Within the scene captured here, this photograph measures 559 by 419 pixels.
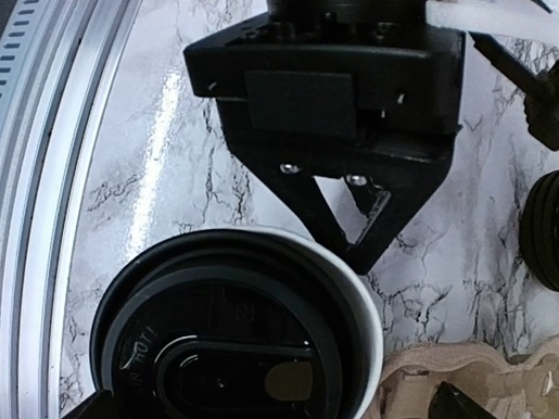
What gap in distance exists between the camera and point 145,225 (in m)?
0.226

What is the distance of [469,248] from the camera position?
23.6 centimetres

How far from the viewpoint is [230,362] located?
0.102 metres

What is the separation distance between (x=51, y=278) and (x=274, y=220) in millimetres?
158

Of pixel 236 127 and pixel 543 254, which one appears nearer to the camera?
pixel 236 127

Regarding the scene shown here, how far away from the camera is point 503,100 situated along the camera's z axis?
0.812 feet

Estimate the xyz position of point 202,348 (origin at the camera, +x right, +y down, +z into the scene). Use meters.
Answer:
(-0.022, 0.040, 0.101)

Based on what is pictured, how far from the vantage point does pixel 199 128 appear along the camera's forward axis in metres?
0.233

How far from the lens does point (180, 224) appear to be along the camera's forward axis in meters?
0.227

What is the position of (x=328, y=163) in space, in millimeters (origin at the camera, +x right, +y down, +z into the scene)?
(14, -13, 104)

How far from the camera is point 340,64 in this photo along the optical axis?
0.072 metres

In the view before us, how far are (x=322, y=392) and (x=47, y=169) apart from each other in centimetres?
23.3

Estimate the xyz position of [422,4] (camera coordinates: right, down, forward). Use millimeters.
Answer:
(37, -53, 82)

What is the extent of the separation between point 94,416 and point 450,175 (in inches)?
9.59

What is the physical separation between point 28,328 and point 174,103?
0.624 feet

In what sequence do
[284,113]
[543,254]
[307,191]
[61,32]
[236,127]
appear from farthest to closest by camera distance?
[61,32]
[543,254]
[307,191]
[236,127]
[284,113]

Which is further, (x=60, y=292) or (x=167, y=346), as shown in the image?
(x=60, y=292)

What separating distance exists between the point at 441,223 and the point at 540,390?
172 millimetres

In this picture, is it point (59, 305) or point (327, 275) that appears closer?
point (327, 275)

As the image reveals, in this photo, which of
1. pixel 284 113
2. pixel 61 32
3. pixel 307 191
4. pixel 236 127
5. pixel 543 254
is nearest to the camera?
pixel 284 113

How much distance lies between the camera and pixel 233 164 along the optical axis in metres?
0.232

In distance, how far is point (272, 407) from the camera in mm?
101

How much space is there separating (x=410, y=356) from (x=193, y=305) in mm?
136
